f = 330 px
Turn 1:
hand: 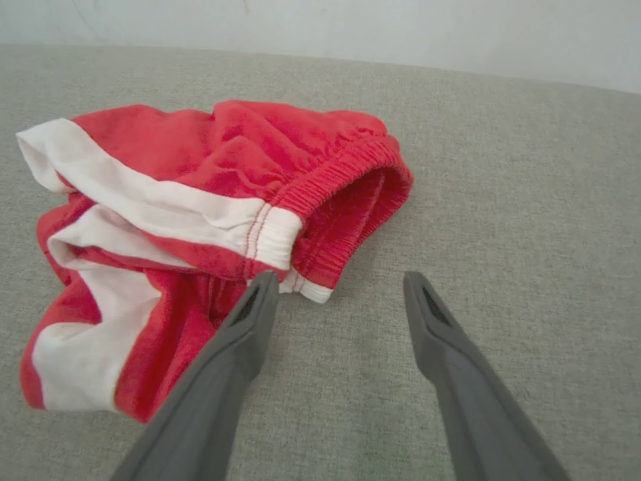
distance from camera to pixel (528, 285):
17 cm
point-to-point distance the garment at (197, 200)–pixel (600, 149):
29 cm
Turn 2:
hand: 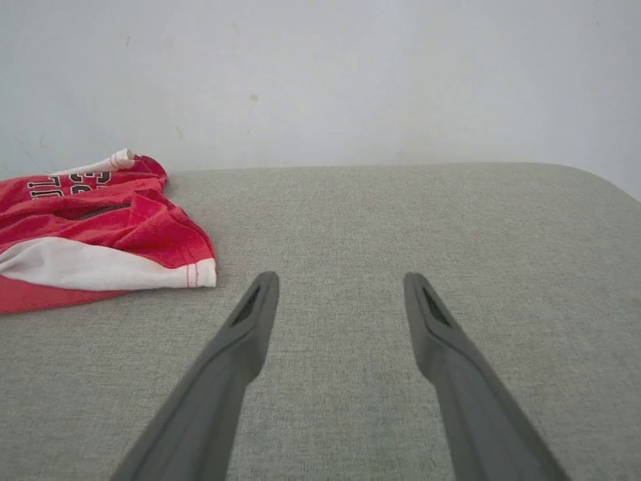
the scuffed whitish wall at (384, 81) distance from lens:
46 cm
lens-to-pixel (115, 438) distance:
14 cm
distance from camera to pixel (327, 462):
13 cm
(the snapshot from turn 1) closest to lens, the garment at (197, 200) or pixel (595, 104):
the garment at (197, 200)
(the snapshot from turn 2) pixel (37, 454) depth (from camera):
14 cm
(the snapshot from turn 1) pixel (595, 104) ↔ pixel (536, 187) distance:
16 cm
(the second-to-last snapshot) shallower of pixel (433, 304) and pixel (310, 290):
pixel (433, 304)
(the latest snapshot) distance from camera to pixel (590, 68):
42 cm
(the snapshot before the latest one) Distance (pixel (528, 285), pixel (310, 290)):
12 cm
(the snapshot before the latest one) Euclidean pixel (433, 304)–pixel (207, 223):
9 cm
